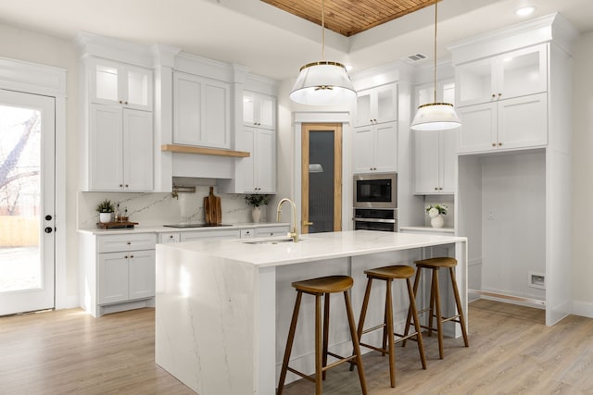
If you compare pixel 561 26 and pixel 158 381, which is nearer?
pixel 158 381

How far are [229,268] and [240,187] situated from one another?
3.49 meters

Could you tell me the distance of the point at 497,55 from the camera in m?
4.51

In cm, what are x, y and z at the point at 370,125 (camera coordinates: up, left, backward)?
(98, -100, -582)

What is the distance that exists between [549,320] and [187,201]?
14.2 ft

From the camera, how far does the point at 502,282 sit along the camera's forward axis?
5137 millimetres

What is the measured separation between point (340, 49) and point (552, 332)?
375cm

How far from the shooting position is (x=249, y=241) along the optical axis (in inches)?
127

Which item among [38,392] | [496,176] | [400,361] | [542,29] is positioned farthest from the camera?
[496,176]

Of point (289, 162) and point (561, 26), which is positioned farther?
point (289, 162)

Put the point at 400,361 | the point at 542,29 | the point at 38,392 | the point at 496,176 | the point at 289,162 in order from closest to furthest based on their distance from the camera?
the point at 38,392, the point at 400,361, the point at 542,29, the point at 496,176, the point at 289,162

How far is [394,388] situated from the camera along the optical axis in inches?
108

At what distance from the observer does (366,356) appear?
331 centimetres

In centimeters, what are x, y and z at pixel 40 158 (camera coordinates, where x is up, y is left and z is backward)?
(41, 272, -458)

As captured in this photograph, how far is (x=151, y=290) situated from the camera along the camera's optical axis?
4750 mm

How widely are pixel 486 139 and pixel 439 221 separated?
1.19 meters

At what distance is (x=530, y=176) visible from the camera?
192 inches

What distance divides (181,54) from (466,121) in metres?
3.39

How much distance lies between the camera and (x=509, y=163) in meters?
5.04

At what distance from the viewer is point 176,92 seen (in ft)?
17.0

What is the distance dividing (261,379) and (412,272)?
4.51 feet

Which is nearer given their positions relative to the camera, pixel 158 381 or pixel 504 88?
pixel 158 381

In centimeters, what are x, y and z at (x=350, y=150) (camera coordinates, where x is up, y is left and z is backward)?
(66, -76, -604)
